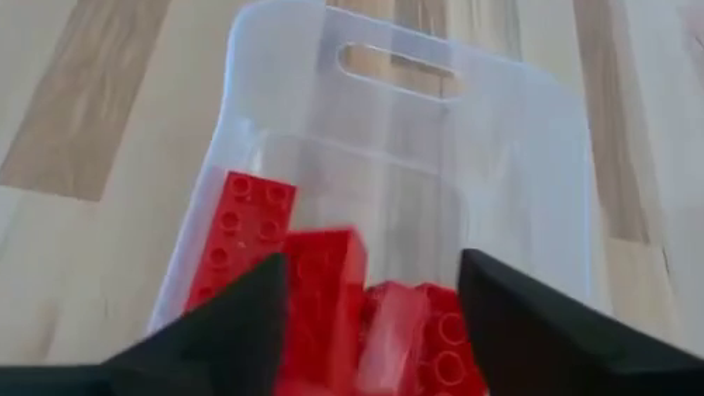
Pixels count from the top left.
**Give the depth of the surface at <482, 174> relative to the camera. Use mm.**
about 257 mm

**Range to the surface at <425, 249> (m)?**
about 0.232 m

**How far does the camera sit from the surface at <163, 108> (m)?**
about 0.226 m

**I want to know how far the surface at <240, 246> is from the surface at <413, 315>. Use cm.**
about 7.4 cm

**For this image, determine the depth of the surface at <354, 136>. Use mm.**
about 246 mm

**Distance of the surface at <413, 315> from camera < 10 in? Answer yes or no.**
yes

